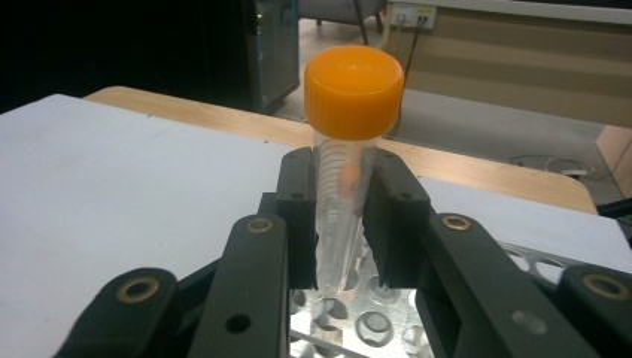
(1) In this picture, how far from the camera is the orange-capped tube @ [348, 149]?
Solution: Relative to the camera, the orange-capped tube @ [348, 149] sits at a depth of 2.7 inches.
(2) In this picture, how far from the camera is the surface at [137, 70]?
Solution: Relative to the camera, the surface at [137, 70] sits at a depth of 51.7 inches.
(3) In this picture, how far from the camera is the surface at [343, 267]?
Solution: Relative to the camera, the surface at [343, 267] sits at a depth of 4.4 inches.
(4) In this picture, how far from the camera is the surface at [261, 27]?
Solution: Relative to the camera, the surface at [261, 27] sits at a depth of 60.0 inches.
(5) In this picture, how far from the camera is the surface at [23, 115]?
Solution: Relative to the camera, the surface at [23, 115] sits at a depth of 18.7 inches.
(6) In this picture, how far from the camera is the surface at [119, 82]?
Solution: Relative to the camera, the surface at [119, 82] sits at a depth of 50.7 inches.
